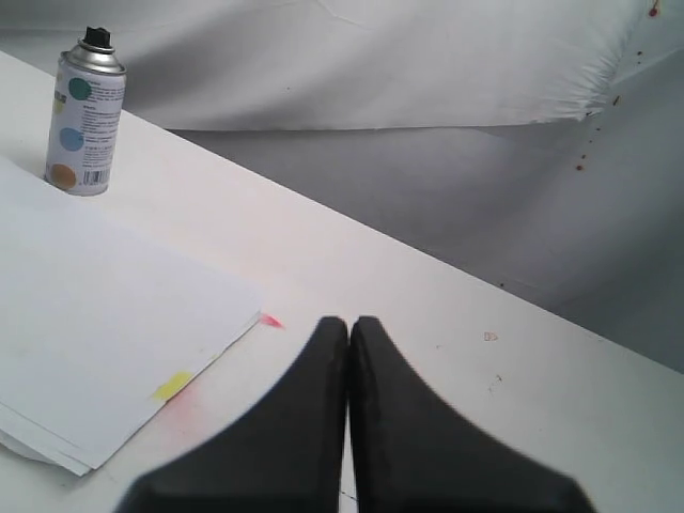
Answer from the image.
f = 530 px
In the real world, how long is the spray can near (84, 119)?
16.3 cm

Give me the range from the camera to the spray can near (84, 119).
49.1 cm

